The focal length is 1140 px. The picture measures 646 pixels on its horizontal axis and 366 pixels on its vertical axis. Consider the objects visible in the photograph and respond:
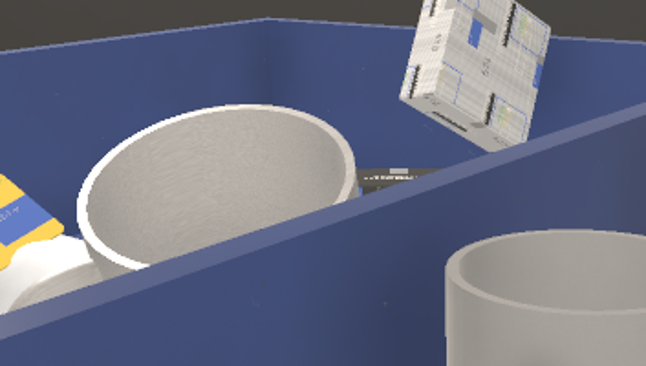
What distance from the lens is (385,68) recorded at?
30.23 inches

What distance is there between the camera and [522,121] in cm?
65.9

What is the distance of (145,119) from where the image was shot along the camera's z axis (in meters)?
0.75

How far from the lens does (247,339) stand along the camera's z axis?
0.28 metres

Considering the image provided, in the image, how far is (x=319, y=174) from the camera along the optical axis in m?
0.41

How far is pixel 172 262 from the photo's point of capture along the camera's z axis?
26.9 cm

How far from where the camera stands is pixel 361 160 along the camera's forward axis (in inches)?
31.40

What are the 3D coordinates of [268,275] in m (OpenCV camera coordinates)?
(-0.013, 0.023, 0.280)

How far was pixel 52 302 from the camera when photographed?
244 mm

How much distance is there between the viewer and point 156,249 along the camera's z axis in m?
0.43
